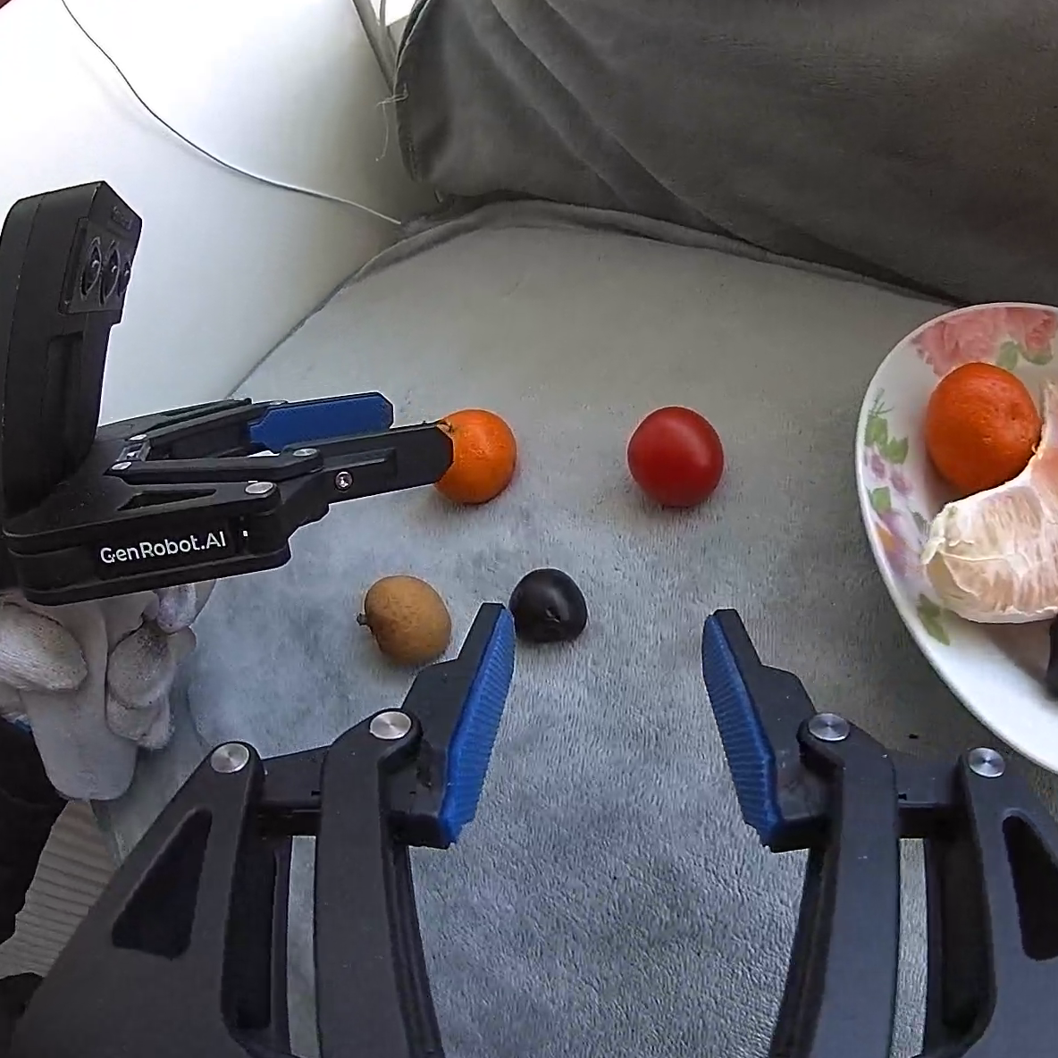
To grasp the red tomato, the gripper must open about 3.1 centimetres.
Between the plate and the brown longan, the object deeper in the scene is the brown longan.
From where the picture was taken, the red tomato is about 17.2 centimetres away.
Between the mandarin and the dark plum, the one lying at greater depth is the mandarin.
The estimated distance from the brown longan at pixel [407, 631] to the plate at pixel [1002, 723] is 16.3 centimetres.
